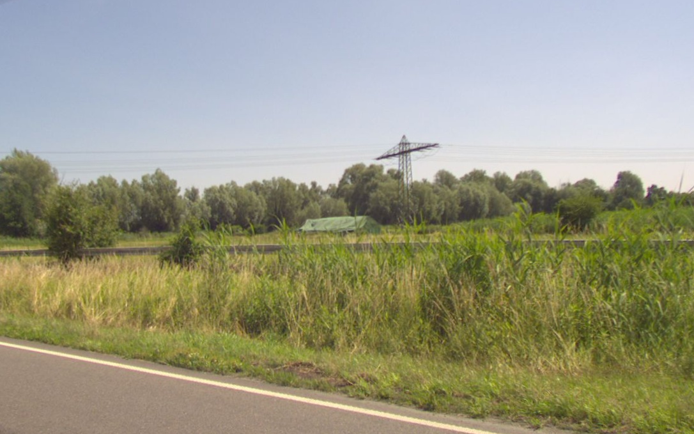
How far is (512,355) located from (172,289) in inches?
266

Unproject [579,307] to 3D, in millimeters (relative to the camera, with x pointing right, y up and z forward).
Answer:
(2744, -1072, 8161)

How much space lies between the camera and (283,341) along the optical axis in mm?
9578

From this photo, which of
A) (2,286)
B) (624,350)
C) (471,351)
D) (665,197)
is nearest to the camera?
(624,350)

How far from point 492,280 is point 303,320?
279cm

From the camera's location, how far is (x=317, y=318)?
9644 millimetres

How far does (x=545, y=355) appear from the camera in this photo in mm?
7721

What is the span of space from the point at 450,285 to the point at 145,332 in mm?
5211

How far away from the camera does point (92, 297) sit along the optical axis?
1257 centimetres

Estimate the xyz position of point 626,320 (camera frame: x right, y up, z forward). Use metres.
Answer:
(3.03, -1.12, 7.57)

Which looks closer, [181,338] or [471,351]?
[471,351]

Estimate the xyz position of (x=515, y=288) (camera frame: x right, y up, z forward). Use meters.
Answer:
(2.35, -0.99, 9.54)

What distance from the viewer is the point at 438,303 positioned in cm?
931

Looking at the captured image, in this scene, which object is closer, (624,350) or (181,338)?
(624,350)

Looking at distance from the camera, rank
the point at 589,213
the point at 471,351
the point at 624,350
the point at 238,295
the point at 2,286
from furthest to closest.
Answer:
the point at 589,213, the point at 2,286, the point at 238,295, the point at 471,351, the point at 624,350

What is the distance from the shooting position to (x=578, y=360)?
7509 mm

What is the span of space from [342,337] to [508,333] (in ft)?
7.28

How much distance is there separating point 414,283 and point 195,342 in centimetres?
310

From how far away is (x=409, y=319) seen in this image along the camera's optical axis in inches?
348

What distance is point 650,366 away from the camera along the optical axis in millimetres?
7017

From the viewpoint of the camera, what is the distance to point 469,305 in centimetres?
885

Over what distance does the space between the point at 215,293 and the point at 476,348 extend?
5.08 m

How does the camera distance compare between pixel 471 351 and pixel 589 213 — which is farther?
pixel 589 213
